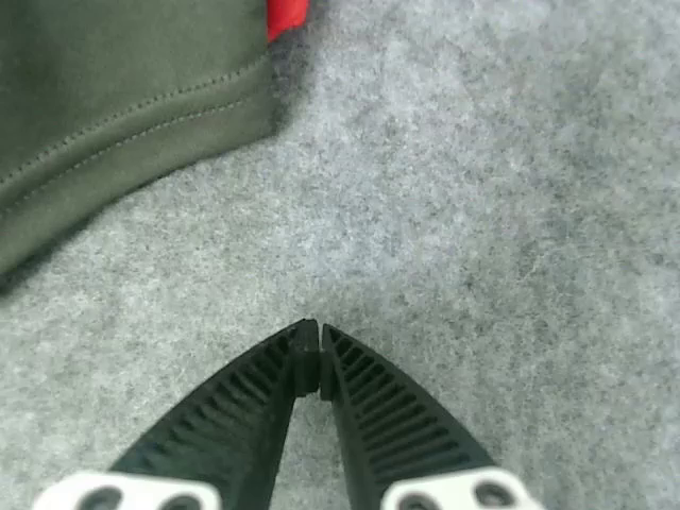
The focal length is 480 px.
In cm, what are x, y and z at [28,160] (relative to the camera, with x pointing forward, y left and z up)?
(11.3, 7.6, 2.2)

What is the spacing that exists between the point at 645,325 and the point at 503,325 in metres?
0.041

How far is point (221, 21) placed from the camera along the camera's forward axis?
0.110 meters

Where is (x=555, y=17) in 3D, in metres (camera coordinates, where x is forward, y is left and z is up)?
(0.144, -0.062, 0.072)

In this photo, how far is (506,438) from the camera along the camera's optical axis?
130mm

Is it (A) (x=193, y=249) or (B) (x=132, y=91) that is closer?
(B) (x=132, y=91)

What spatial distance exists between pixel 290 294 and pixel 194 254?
2.9 cm

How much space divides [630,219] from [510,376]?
0.058 metres

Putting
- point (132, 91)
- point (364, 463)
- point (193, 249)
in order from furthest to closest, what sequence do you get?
point (193, 249) > point (132, 91) > point (364, 463)

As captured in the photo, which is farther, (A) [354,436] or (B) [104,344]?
(B) [104,344]

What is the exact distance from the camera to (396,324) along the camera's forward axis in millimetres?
134

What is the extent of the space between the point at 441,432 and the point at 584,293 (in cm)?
7.3

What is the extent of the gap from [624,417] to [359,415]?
86mm

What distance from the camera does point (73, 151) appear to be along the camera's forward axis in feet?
0.387

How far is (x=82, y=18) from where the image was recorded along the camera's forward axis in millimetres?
104

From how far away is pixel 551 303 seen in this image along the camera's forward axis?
137 mm

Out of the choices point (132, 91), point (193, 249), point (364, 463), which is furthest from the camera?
point (193, 249)

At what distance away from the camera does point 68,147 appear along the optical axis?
11.6 centimetres

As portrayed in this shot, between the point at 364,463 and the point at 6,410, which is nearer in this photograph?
the point at 364,463

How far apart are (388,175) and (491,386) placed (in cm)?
6.6

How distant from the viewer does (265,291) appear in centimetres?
13.5

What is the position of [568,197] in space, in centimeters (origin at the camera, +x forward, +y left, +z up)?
(14.0, -6.4, 1.7)

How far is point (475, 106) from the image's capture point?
0.465ft
